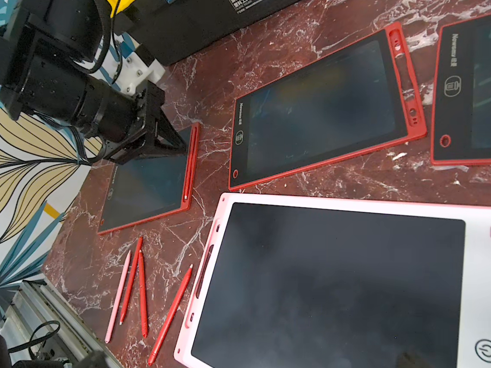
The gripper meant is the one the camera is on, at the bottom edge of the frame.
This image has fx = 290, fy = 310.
hand lateral shift for the red tablet at pixel <338, 109> ... 9.7 centimetres to the right
lateral correction for the pink-and-white tablet at pixel <332, 283> ... Right
the red stylus at pixel <174, 307> distance from fingertips ... 28.2 centimetres
Tool tip up/down in camera frame to the red tablet at pixel <338, 109> ... Up
TCP approach distance the pink-and-white tablet at pixel <332, 283> ... 13.8 centimetres
fingertip plane to the red tablet at pixel <338, 109> ... 27.0 centimetres
